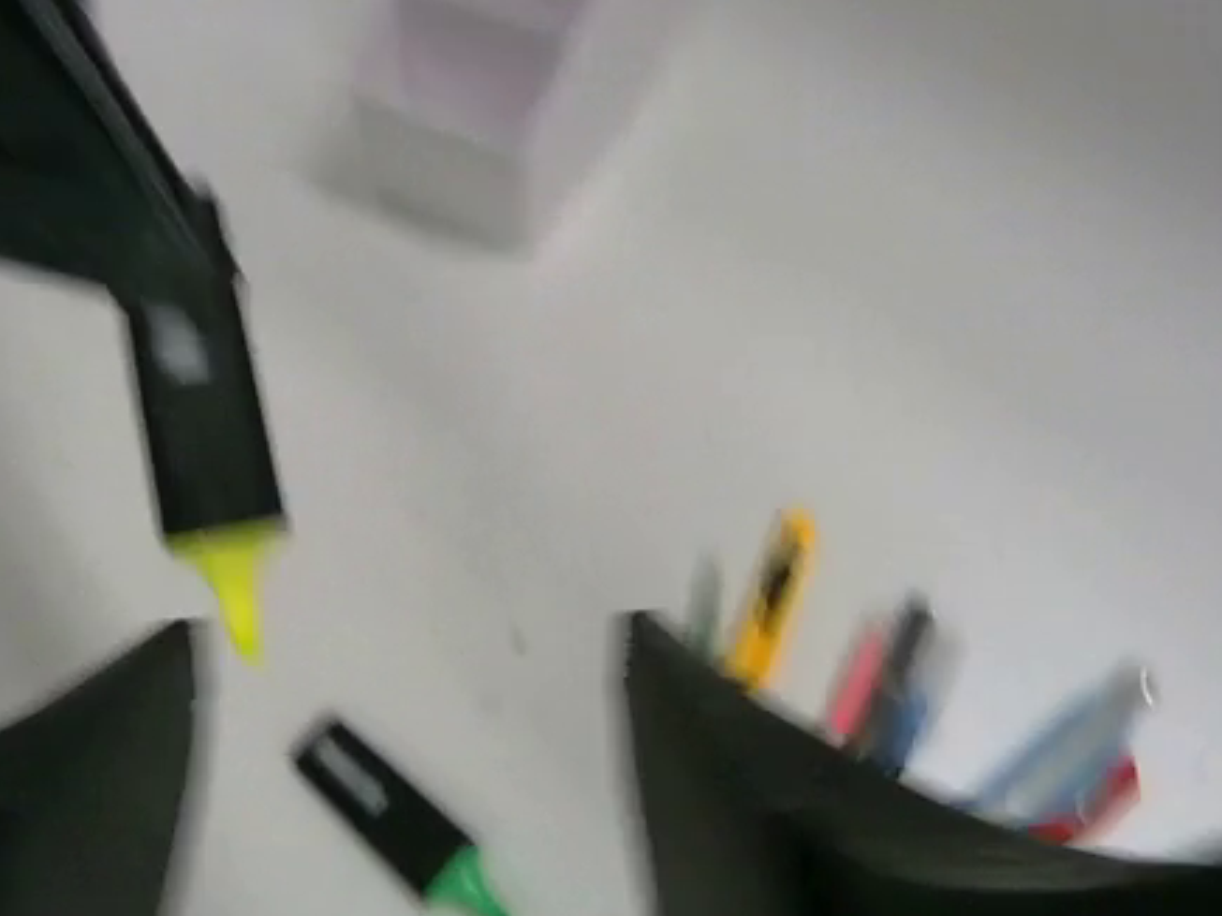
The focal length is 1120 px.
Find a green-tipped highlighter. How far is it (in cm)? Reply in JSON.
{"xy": [434, 858], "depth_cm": 38.0}
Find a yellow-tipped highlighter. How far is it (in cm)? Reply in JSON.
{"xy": [771, 605], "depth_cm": 41.8}
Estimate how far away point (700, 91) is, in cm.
54.9
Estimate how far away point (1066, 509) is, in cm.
43.0
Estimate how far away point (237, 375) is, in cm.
22.8
